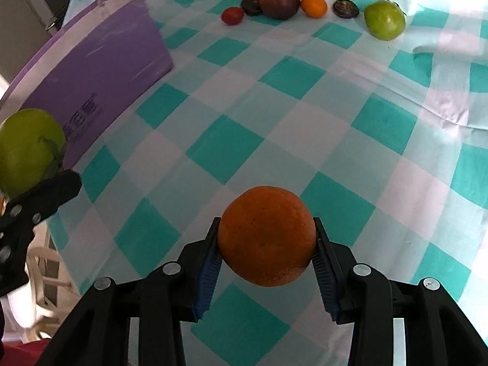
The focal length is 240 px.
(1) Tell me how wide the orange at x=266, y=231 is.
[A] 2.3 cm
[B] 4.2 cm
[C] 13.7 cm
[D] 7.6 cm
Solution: B
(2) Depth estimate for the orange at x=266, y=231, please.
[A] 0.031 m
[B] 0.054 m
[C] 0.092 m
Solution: C
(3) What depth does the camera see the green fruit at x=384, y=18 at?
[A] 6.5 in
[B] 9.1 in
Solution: B
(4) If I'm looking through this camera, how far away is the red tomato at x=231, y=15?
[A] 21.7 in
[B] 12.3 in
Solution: B
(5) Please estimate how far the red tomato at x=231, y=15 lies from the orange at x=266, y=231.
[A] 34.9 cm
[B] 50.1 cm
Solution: A
